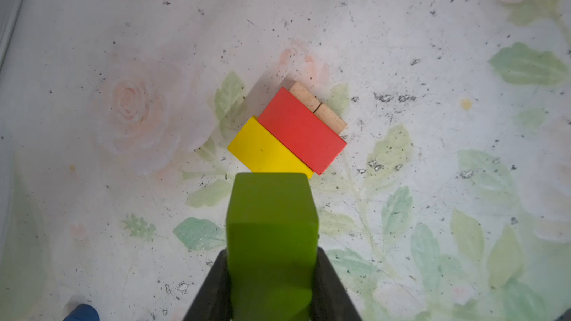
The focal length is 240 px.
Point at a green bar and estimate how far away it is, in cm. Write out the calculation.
Location: (271, 219)
Endpoints: (227, 260), (315, 260)
Size in pixels = 315 - 227 = 88 px
True size ≈ 2.8 cm
Distance from the camera = focal length · true size / size in pixels = 240 · 2.8 / 88 = 7.6 cm
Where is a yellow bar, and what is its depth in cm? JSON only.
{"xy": [255, 145], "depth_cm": 17.6}
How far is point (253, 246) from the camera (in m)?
0.08
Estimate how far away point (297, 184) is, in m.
0.09
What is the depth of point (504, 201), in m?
0.19
